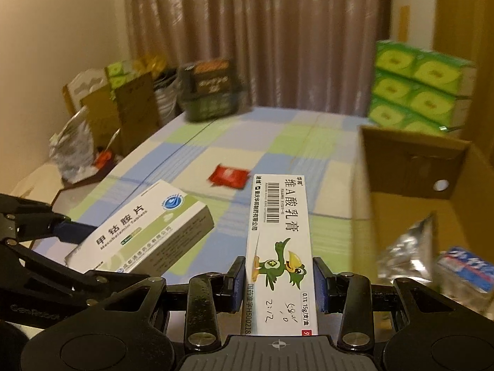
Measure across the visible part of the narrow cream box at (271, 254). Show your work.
Actual size ≈ 3.5 cm
Opposite edges: (246, 255), (312, 254)
Size in the image = √((312 − 246)² + (255 − 254)²) = 66 px
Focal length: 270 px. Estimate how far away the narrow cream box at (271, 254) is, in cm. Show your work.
Depth = focal length × actual size ÷ size in the image = 270 × 3.5 ÷ 66 = 14.3 cm
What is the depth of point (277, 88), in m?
1.576
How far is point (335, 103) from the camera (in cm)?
156.2
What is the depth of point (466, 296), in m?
0.223
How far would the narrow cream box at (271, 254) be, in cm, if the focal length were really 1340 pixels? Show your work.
Depth = focal length × actual size ÷ size in the image = 1340 × 3.5 ÷ 66 = 71.1 cm
